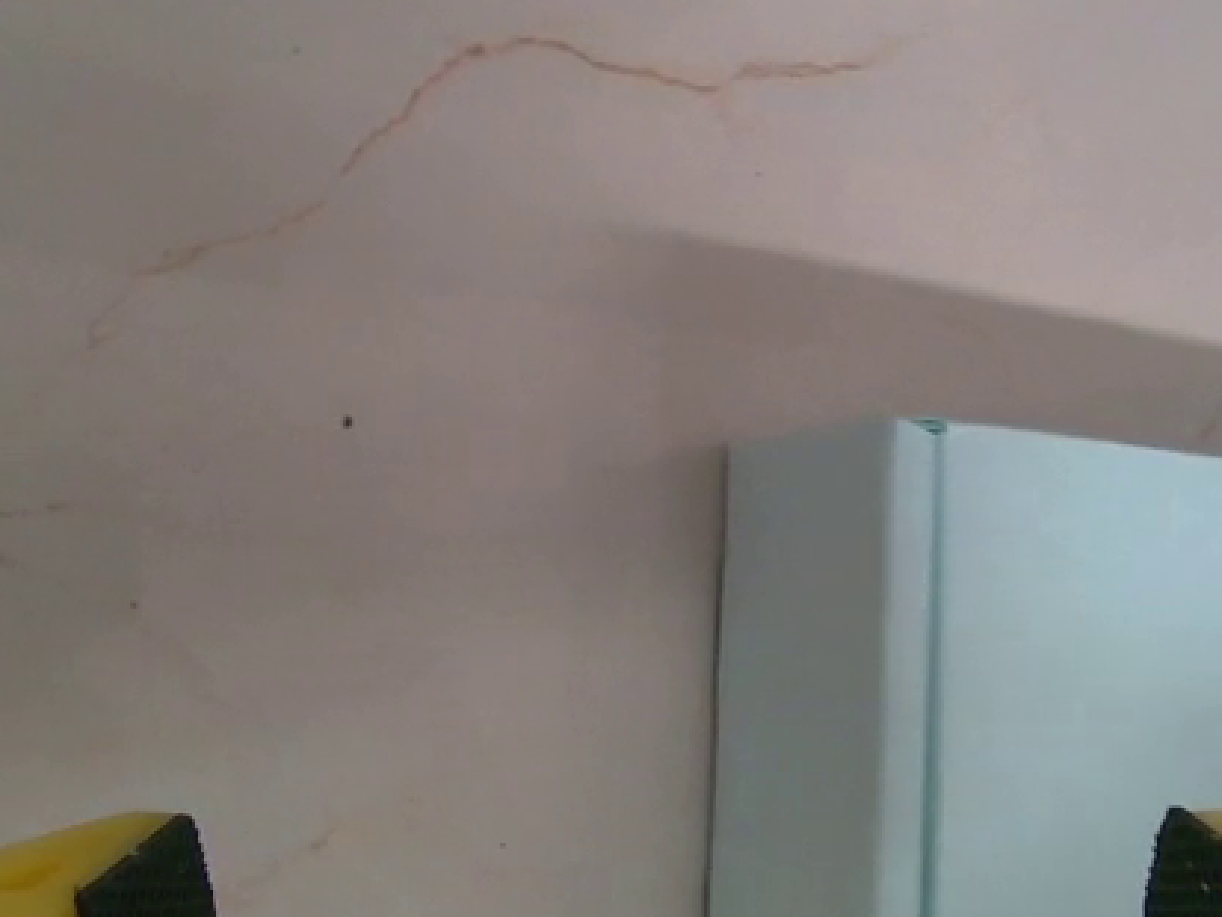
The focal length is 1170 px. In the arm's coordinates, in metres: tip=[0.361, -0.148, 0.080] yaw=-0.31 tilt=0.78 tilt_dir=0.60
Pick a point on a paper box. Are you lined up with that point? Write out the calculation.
Paper box: pixel (1134, 767)
Going straight down, the gripper lands at: (424, 775)
Error right in the picture ≈ 0.084 m
Error up in the picture ≈ -0.001 m
Picture right, in the arm's axes = (cos(yaw), sin(yaw)) = (cos(-0.31), sin(-0.31)) = (0.952, -0.305)
Picture up, in the arm's axes = (-sin(yaw), cos(yaw)) = (0.305, 0.952)
Move = error right * picture right + error up * picture up = 0.084 * (0.952, -0.305) + (-0.001) * (0.305, 0.952) = (0.080, -0.027) m
Goal = tip + move = (0.361, -0.148) + (0.080, -0.027) = (0.441, -0.175) m
Distance to move = sqrt(0.080^2 + (-0.027)^2) = 0.084 m
Lined up (within 0.02 m)? 0.084 >= 0.02, so no
